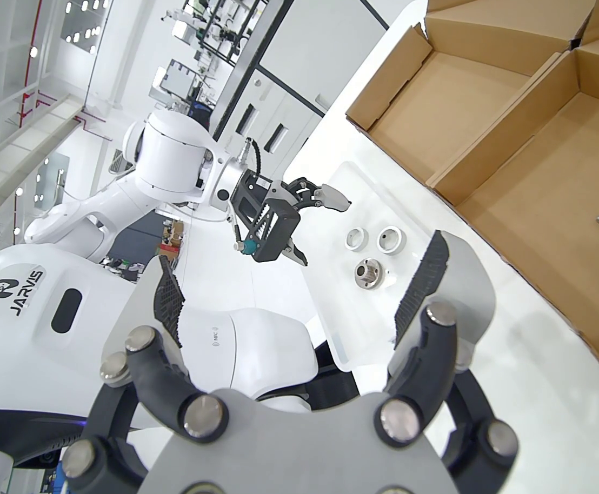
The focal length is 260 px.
<question>The spot at pixel (193, 333): less than 0.23 metres from camera?</question>
<answer>no</answer>
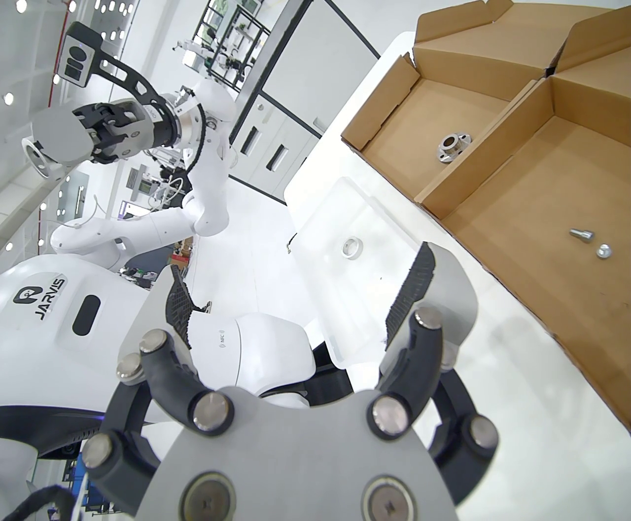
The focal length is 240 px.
<question>The spot at pixel (132, 187): less than 3 metres from camera?</question>
<answer>no</answer>
